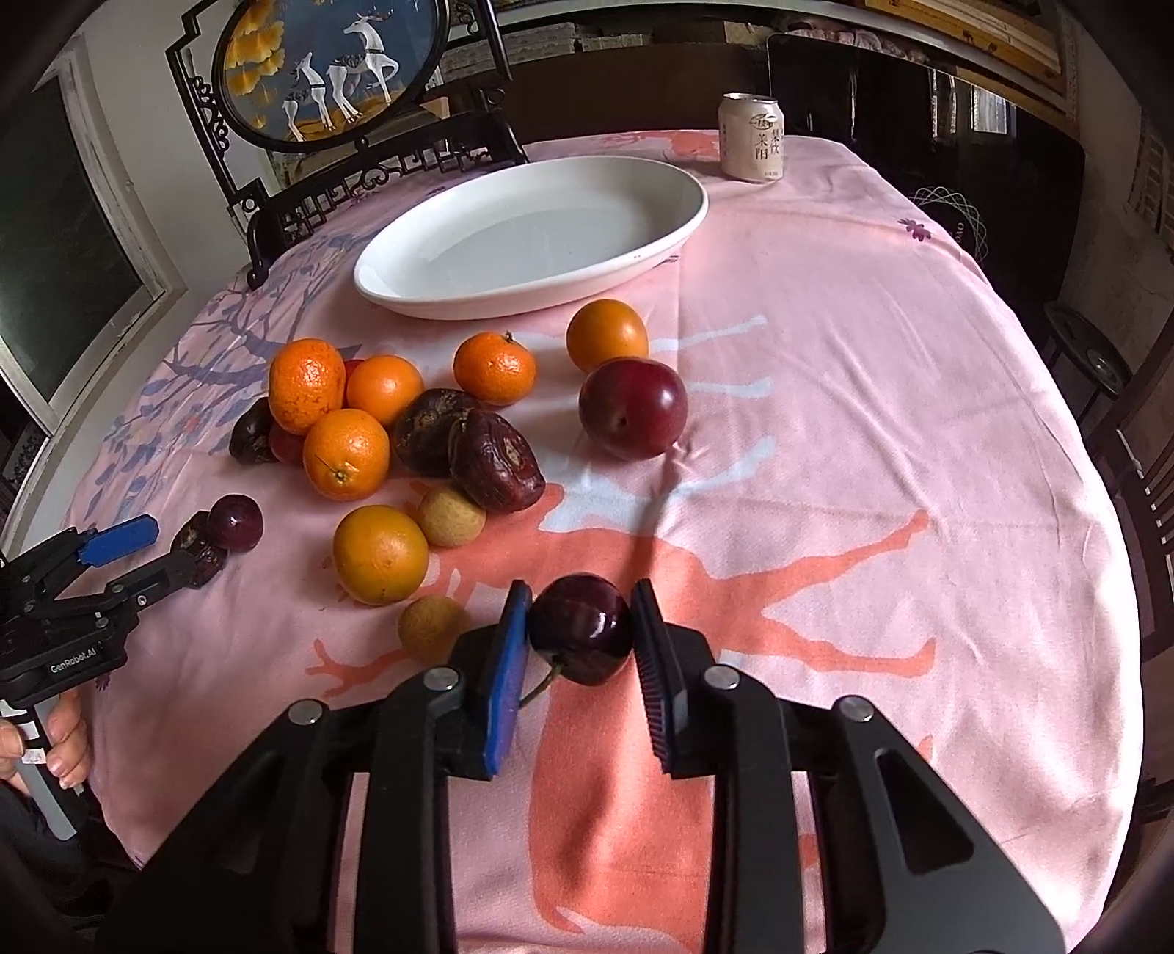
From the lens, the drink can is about 310 millimeters away.
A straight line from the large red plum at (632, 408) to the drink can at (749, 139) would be 357 millimeters long.
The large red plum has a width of 41 millimeters.
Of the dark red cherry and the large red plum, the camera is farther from the large red plum.
